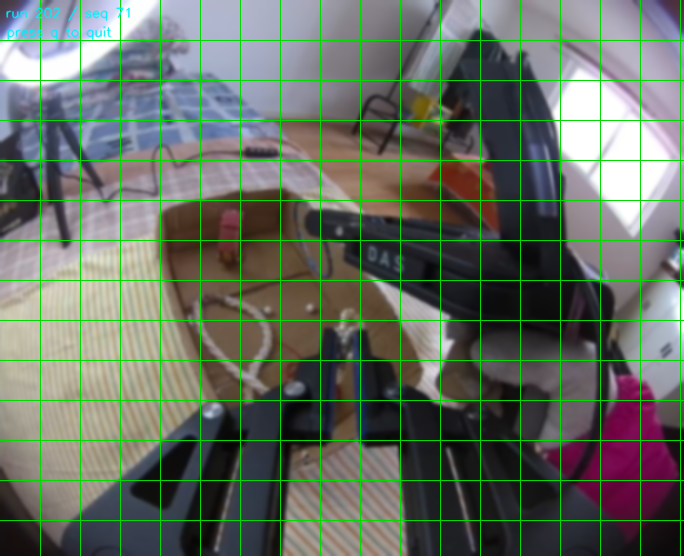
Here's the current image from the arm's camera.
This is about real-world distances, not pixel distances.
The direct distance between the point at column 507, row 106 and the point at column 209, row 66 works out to 1.63 meters.
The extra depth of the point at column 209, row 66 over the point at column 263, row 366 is 0.77 meters.
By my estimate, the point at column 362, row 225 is 0.12 meters from the camera.
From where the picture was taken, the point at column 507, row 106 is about 0.06 meters away.
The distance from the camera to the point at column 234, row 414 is 0.07 meters.
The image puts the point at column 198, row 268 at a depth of 0.26 meters.
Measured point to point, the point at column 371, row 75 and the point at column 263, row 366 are 2.17 meters apart.
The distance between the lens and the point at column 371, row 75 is 1.64 meters.
